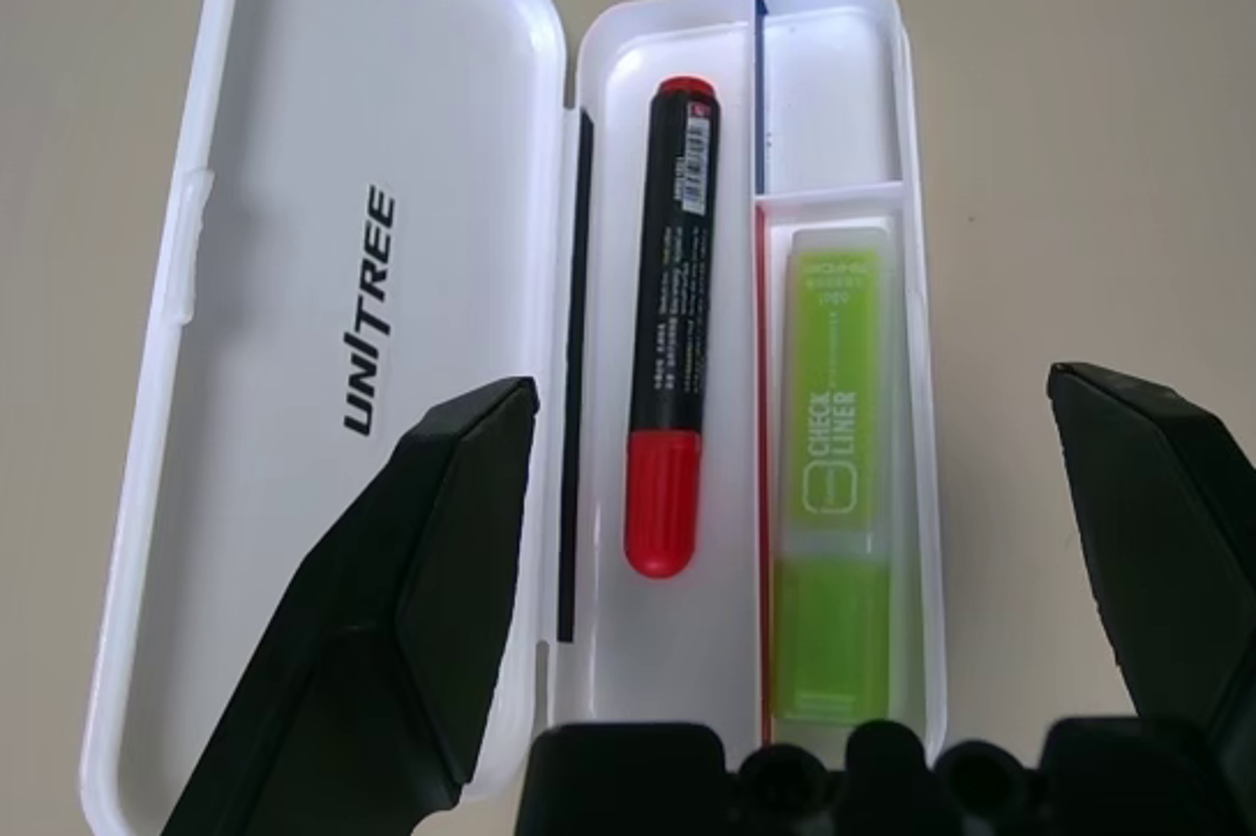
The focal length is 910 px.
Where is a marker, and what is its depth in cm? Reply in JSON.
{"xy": [670, 322], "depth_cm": 21.8}
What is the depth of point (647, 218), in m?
0.23
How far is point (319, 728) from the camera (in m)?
0.07
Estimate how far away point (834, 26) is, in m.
0.24
